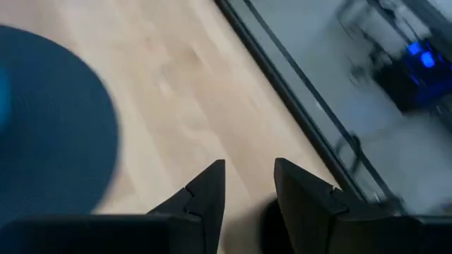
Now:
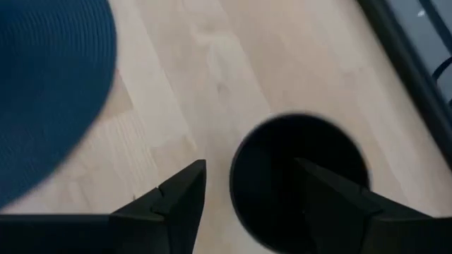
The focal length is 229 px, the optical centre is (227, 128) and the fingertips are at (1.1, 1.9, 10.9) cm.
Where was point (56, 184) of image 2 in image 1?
out of view
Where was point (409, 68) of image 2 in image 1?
[322, 147]
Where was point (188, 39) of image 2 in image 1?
[179, 133]
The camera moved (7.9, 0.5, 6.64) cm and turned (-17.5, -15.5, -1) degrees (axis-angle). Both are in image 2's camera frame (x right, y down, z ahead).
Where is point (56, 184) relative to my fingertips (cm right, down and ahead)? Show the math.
Match in image 1: out of view, so can't triangulate
Estimated depth ≈ 23.4 cm
Right of the camera ≈ -17.7 cm
Down from the camera ≈ 5.8 cm
From the fingertips = (right, down, depth) - fingertips = (-17.7, 5.8, 23.4) - (1.1, 1.9, 10.9) = (-18.8, 3.9, 12.5) cm
Would closing now pinch that exact spot? no
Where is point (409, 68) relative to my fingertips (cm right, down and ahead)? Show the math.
Match in image 1: (322, 147)
Lens distortion: small
With the camera's turn undone = (322, 147) rotated by (17.5, 15.5, 1) degrees = (410, 75)
Shift in y = 75 - 68 = 7 px, too small to triangulate
Estimated depth ≈ 26.4 cm
Right of the camera ≈ 21.4 cm
Down from the camera ≈ -7.0 cm
From the fingertips = (right, down, depth) - fingertips = (21.4, -7.0, 26.4) - (1.1, 1.9, 10.9) = (20.3, -8.9, 15.5) cm
Would closing now pinch that exact spot? no
